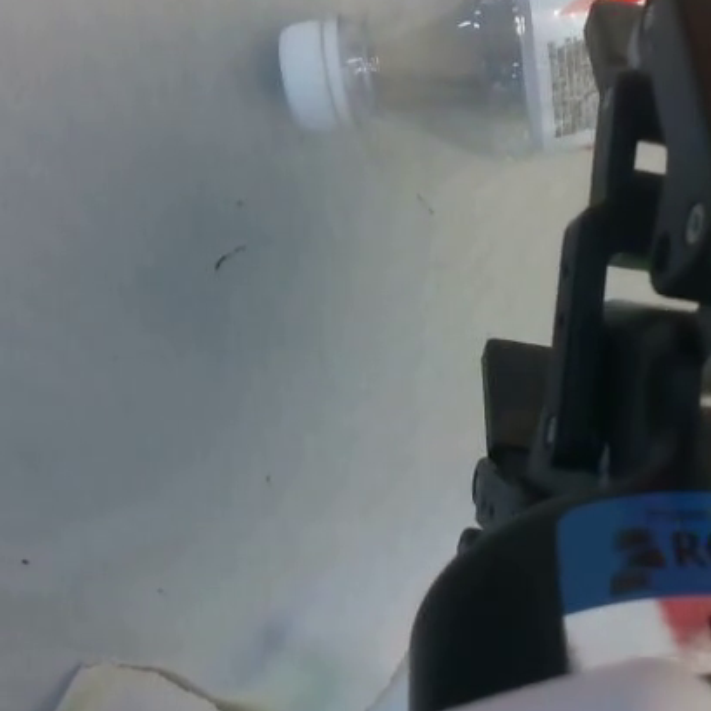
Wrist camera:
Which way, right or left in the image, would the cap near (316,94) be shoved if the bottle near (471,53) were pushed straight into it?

left

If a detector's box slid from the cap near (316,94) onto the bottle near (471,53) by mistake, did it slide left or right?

right

